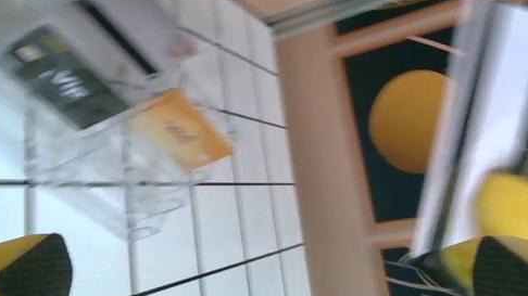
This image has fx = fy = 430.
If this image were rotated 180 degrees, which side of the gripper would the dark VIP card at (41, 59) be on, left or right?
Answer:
right
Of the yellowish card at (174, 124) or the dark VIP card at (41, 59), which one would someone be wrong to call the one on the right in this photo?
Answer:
the dark VIP card
